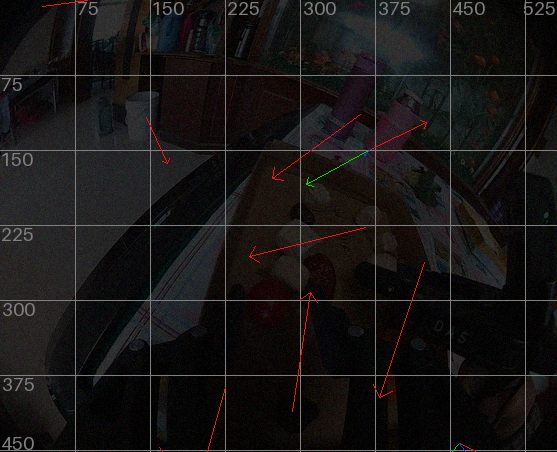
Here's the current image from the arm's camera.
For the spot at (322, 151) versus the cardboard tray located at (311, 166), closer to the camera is the cardboard tray located at (311, 166).
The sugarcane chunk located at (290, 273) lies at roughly 147 mm from the camera.
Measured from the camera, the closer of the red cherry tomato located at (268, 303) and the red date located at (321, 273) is the red cherry tomato.
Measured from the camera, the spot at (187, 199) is 199 mm away.
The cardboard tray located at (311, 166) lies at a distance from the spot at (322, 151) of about 126 mm.
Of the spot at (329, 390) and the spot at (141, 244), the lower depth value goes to the spot at (329, 390).
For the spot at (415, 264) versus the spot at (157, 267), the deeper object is the spot at (415, 264).
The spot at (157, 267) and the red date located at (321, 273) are 127 mm apart.
